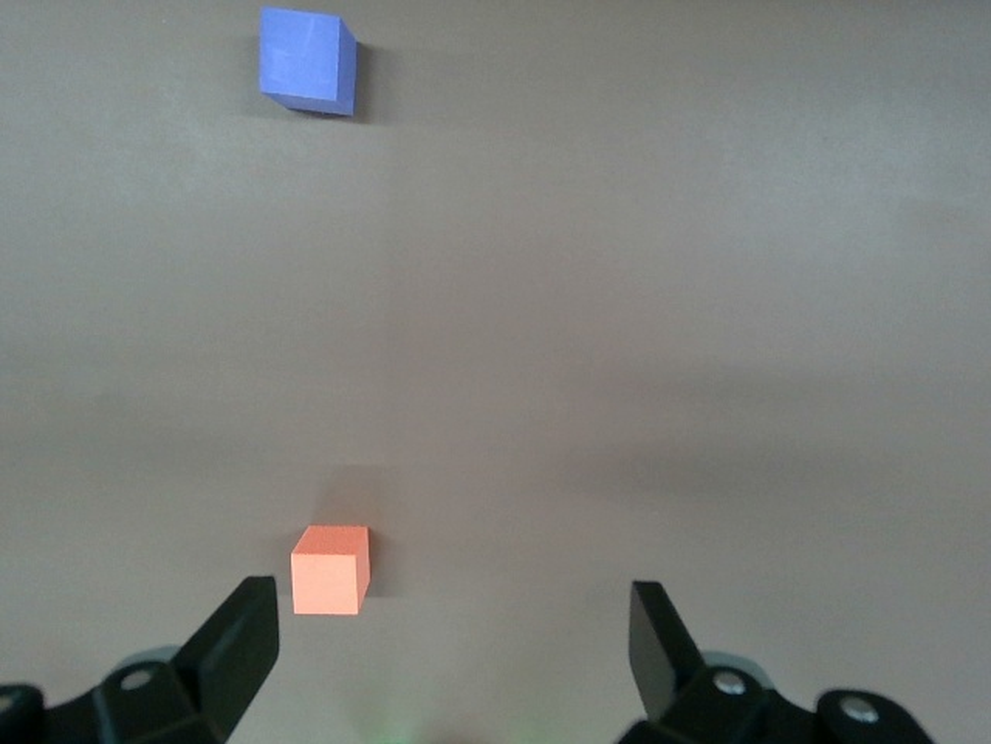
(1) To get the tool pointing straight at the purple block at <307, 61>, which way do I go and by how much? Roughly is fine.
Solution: 133mm to the left, 264mm up.
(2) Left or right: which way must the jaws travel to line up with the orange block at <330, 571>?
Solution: Left.
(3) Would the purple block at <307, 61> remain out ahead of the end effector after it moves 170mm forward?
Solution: Yes.
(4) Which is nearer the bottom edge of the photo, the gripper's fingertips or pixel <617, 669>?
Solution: Pixel <617, 669>.
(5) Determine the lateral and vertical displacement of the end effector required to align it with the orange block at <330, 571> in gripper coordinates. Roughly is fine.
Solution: 142mm to the left, 166mm down.
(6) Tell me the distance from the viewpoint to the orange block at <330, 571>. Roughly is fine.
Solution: 553mm.
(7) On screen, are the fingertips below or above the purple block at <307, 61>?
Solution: Below.
